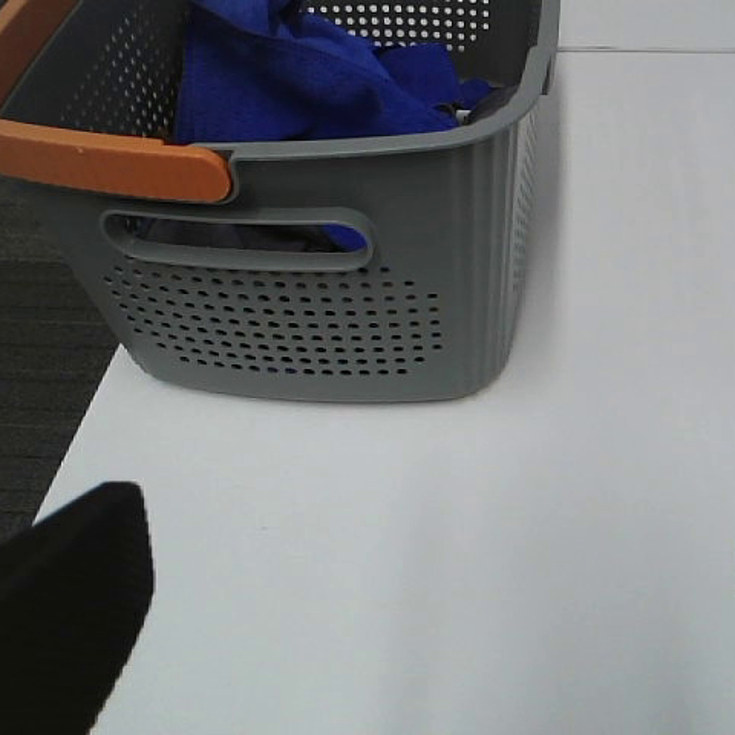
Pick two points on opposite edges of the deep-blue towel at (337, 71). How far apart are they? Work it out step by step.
Actual size ≈ 19.5 cm
Endpoints: (182, 71), (455, 71)
Size in pixels = 455 − 182 = 273 px
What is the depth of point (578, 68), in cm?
66.8
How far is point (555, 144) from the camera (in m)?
0.597
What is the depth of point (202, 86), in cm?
46.0
